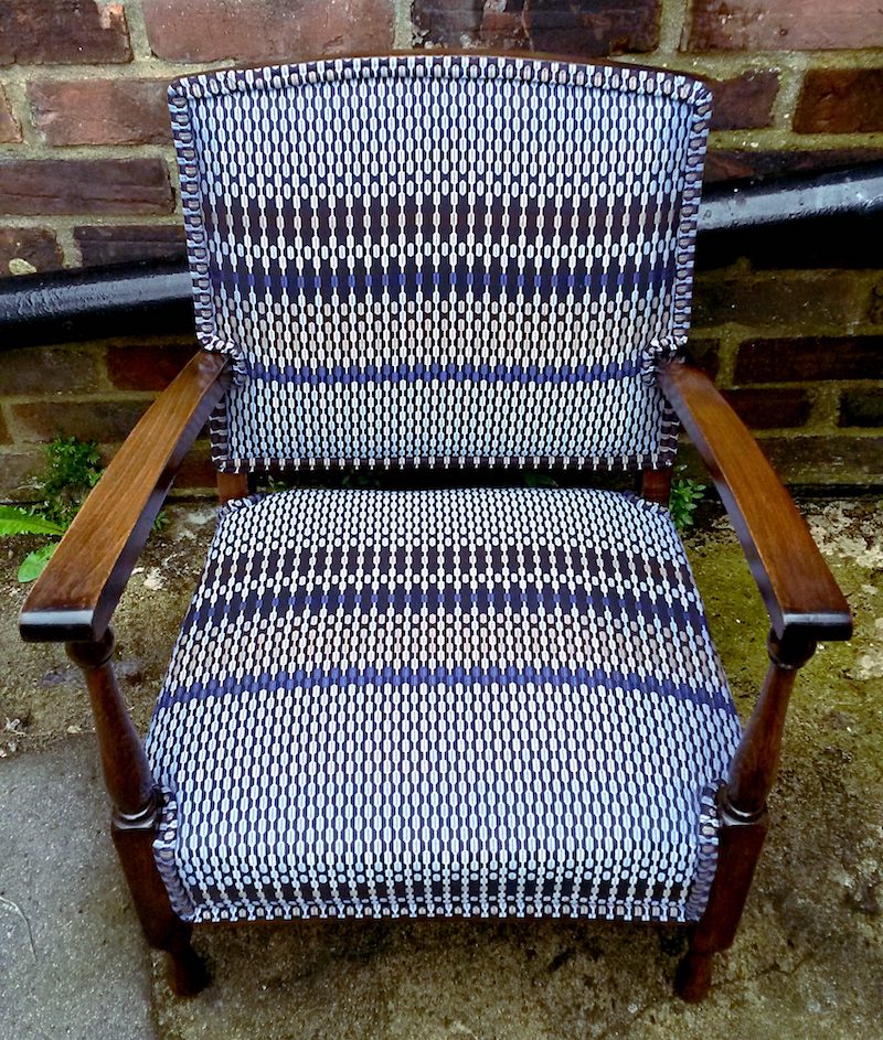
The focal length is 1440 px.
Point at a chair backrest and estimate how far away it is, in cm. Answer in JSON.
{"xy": [439, 256], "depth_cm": 116.2}
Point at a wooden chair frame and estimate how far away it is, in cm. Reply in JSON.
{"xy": [139, 503], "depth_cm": 102.1}
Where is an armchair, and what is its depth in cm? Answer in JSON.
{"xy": [444, 590], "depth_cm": 114.0}
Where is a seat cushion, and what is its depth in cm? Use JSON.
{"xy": [443, 709], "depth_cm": 105.5}
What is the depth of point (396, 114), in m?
1.120
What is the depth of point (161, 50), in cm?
133.9
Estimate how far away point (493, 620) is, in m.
1.115
